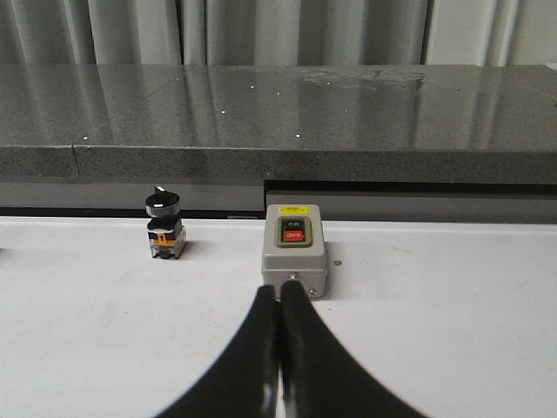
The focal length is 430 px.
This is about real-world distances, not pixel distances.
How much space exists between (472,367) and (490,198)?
250 mm

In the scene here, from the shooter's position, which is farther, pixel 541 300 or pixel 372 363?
pixel 541 300

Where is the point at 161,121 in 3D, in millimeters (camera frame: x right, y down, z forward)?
(-158, -107, 595)

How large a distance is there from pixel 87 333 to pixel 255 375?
1.120ft

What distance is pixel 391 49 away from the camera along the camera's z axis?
1.08 metres

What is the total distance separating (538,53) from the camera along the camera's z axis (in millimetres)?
1013

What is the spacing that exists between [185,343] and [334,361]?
304 millimetres

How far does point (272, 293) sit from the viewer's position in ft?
0.36

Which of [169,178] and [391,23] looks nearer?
[169,178]

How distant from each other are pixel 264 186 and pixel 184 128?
0.449ft

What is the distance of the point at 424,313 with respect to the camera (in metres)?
0.38

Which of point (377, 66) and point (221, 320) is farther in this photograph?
point (377, 66)

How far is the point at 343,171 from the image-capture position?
0.49m

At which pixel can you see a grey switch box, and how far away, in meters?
(295, 246), 0.387 meters

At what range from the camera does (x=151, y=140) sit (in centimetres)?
52.0

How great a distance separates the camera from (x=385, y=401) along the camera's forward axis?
2.50 inches

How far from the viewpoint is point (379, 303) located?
394 mm

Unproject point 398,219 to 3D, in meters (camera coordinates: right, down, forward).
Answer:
(0.152, 0.025, 0.534)
